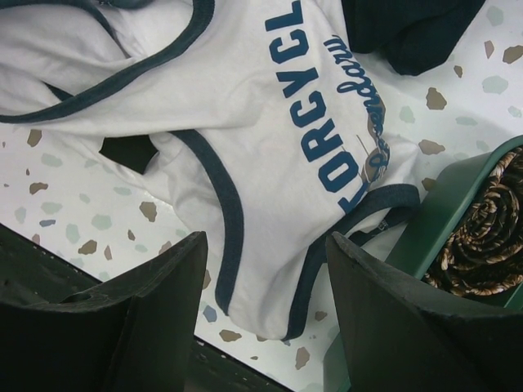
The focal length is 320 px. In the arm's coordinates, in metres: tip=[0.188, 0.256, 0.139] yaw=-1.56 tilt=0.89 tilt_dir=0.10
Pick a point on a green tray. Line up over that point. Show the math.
Green tray: pixel (441, 212)
Spot straight below the gripper: (278, 226)
Offset right in the picture ≈ 0.105 m
Offset up in the picture ≈ 0.010 m
Picture right, in the arm's axes = (cos(yaw), sin(yaw)) = (cos(-1.56), sin(-1.56)) = (0.011, -1.000)
Picture up, in the arm's axes = (-sin(yaw), cos(yaw)) = (1.000, 0.011)
Move = offset right × picture right + offset up × picture up = 0.105 × (0.011, -1.000) + 0.010 × (1.000, 0.011) = (0.011, -0.105) m
New position = tip + move = (0.188, 0.256) + (0.011, -0.105) = (0.199, 0.151) m
Length of the move = √(0.011² + (-0.105)²) = 0.106 m
Lined up to begin with (within 0.02 m)? 0.106 ≥ 0.02, so no
